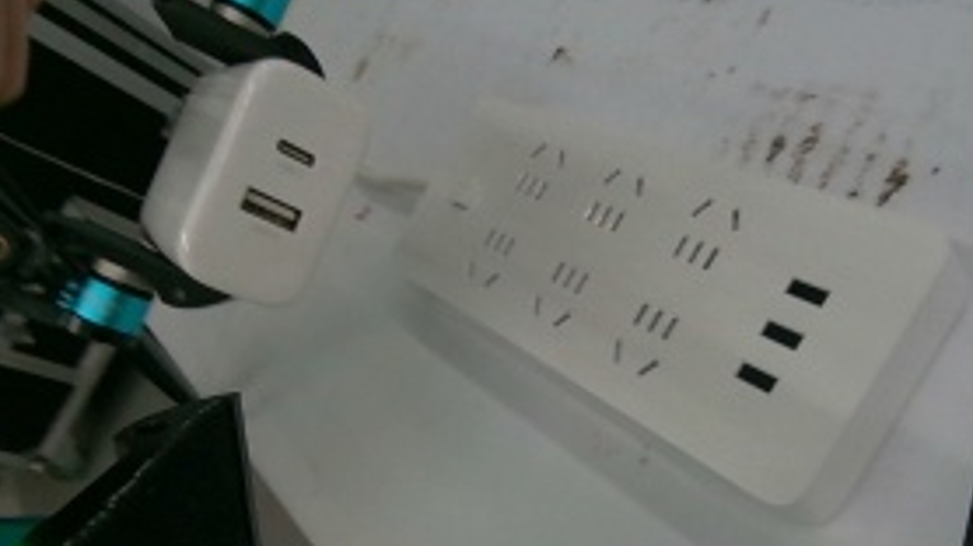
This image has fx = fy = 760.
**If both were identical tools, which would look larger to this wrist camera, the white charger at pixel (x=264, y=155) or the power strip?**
the white charger

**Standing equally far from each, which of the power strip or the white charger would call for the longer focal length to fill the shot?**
the white charger

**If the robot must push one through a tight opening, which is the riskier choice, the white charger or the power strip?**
the power strip

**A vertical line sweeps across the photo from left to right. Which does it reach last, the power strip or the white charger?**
the power strip

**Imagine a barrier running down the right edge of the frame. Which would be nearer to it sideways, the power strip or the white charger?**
the power strip

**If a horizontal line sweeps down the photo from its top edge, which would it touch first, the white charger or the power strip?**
the white charger

